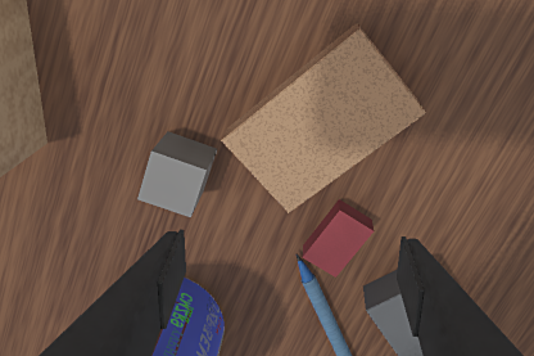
After a 300 mm push forward along its pointing axis, is the end effector still shy of the pen? Write 1 for yes and 0 for no. Answer: 0
Tell me whether the hand should shift up or down, as the wrist camera sees it, to point at the pen. Answer: down
What distance along the pointing axis separates the jaws from the box at x=322, y=120? Answer: ~107 mm
For alignment with the pen, is a left correction of the hand required? Write 1 for yes and 0 for no. Answer: 0
Is the gripper lined up with the block at x=177, y=174 to within 40 mm? Write 1 for yes and 0 for no. Answer: 0
